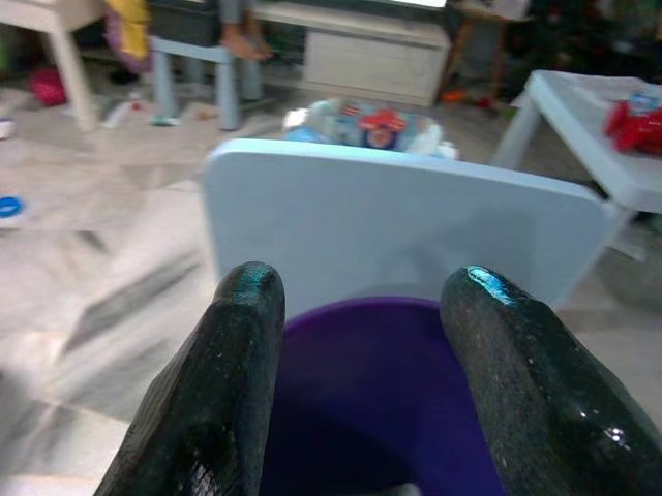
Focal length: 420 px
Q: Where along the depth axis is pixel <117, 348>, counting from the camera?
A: Roughly 34.8 inches
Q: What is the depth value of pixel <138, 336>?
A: Roughly 35.8 inches
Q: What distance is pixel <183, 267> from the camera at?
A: Roughly 41.4 inches
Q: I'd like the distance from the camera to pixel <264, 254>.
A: Roughly 16.0 inches
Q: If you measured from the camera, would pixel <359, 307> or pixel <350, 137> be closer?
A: Pixel <359, 307>
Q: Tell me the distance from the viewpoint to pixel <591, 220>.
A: Roughly 15.0 inches
